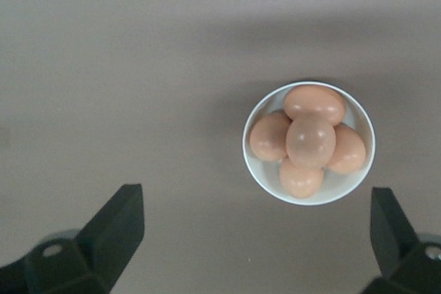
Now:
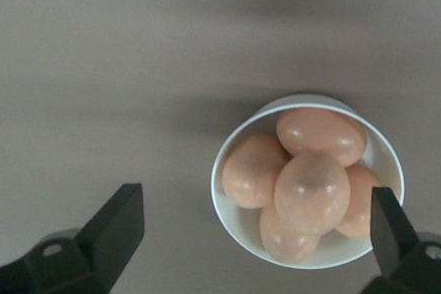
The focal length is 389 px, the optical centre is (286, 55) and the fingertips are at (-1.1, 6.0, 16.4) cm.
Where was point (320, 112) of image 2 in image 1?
[313, 90]
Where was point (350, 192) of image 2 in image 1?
[336, 138]
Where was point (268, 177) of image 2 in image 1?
[280, 136]
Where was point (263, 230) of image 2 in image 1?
[282, 177]
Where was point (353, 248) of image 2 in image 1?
[347, 183]
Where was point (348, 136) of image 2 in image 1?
[333, 105]
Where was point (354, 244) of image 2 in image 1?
[348, 181]
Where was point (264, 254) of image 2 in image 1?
[285, 196]
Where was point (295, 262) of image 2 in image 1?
[307, 197]
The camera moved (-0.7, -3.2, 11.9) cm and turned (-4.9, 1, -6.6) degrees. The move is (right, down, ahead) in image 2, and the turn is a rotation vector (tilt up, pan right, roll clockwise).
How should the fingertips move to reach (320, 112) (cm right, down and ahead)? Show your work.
Same point in image 1: (313, 90)
Lens distortion: small
Without the rotation = (313, 90) rotated by (4.9, -1, 6.6) degrees = (304, 59)
Disparity in y = 59 - 112 = -53 px
Pixels from centre = 59 - 55 = 4 px
Depth = (focal length * move down - pixels from centre * move ahead) / disparity = (389 * (-3.2) - 4 * 11.9) / (-53) = (-1244.8 - 47.6) / (-53) = -1292.4 / (-53) = 24.4 cm
Right of the camera = (x - centre x) * depth / focal length = (320 - 286) * 24.4 / 389 = 2.1 cm
Down from the camera = (y - centre y) * depth / focal length = (112 - 55) * 24.4 / 389 = 3.6 cm
Offset = (right, down, depth) - fingertips = (2.1, 3.6, 24.4) - (-1.1, 6.0, 16.4) = (3.2, -2.4, 8.0) cm
If I closed now, would that point be between the fingertips? no
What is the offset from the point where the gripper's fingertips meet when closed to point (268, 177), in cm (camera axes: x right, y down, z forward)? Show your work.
Same point in image 1: (280, 136)
Lens distortion: small
Without the rotation = (280, 136) rotated by (4.9, -1, 6.6) degrees = (266, 100)
Disparity in y = 100 - 177 = -77 px
Pixels from centre = 100 - 55 = 45 px
Depth = (focal length * move down - pixels from centre * move ahead) / disparity = (389 * (-3.2) - 45 * 11.9) / (-77) = (-1244.8 - 535.5) / (-77) = -1780.3 / (-77) = 23.1 cm
Right of the camera = (x - centre x) * depth / focal length = (268 - 286) * 23.1 / 389 = -1.1 cm
Down from the camera = (y - centre y) * depth / focal length = (177 - 55) * 23.1 / 389 = 7.2 cm
Offset = (right, down, depth) - fingertips = (-1.1, 7.2, 23.1) - (-1.1, 6.0, 16.4) = (0.0, 1.2, 6.7) cm
If I closed now, would that point be between the fingertips? no
